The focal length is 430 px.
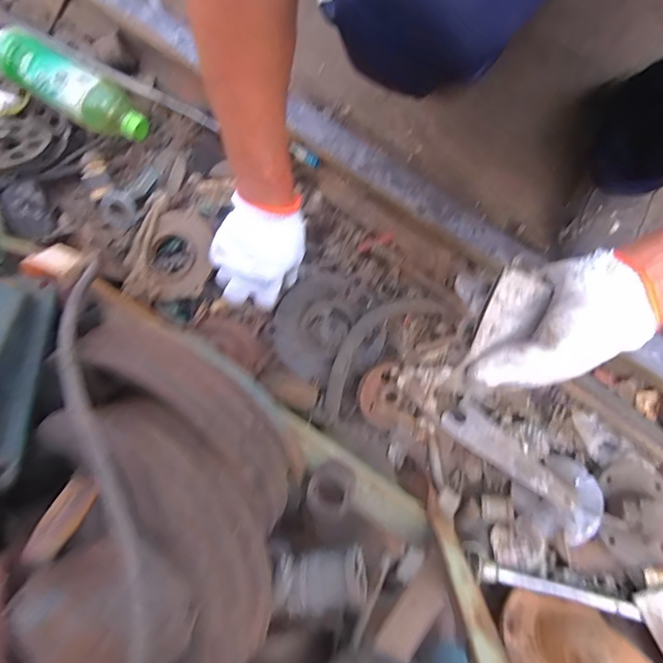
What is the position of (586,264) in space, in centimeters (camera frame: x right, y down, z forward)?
(19.8, -5.2, 33.6)

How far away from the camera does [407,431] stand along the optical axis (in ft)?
1.820

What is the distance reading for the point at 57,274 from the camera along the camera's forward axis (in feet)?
1.191

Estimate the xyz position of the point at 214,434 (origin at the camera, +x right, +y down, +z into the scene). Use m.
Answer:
(-0.083, 0.073, 0.306)

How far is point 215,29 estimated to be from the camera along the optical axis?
0.313 m

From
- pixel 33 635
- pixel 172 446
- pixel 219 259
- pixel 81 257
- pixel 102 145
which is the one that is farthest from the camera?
pixel 102 145

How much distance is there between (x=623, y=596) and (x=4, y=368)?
25.00 inches

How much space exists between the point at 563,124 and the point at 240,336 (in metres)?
0.519

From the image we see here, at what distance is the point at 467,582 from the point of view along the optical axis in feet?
0.977

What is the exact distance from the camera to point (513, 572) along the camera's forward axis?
48.5 cm

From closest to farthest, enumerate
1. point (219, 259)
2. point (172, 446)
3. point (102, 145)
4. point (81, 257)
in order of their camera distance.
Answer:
point (172, 446), point (81, 257), point (219, 259), point (102, 145)

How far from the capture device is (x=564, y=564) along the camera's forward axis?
0.509m

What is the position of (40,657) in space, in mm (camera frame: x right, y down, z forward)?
(-135, 151, 201)

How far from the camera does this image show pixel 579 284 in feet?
1.080

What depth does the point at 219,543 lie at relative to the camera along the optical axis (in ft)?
0.929

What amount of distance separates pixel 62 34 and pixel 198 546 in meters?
0.725

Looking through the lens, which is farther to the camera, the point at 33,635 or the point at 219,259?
the point at 219,259

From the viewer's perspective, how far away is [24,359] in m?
0.315

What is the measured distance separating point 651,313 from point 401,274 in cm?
30.0

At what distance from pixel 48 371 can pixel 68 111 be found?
43.1 centimetres

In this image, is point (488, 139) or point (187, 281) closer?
point (187, 281)

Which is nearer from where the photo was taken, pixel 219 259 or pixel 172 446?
pixel 172 446

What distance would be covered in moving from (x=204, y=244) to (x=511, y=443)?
45.2 cm
